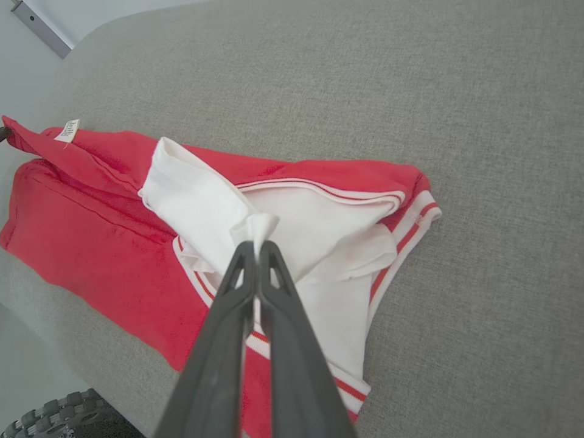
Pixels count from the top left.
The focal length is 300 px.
Of the sleeve located at [201, 201] and the spot at [375, 174], the camera is closer to the sleeve located at [201, 201].
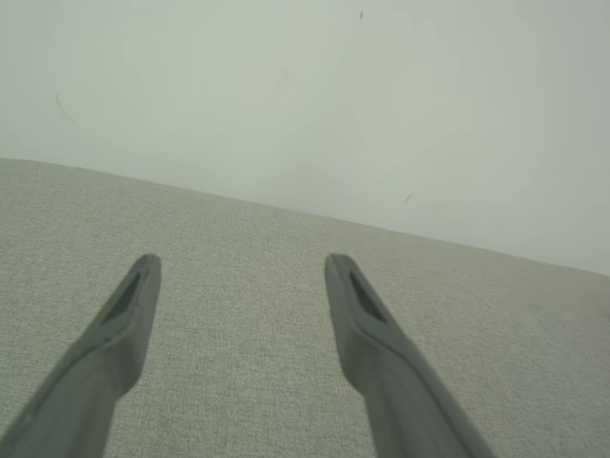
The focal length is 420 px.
Of the spot at [373, 378] and the spot at [590, 448], the camera is closer to the spot at [373, 378].
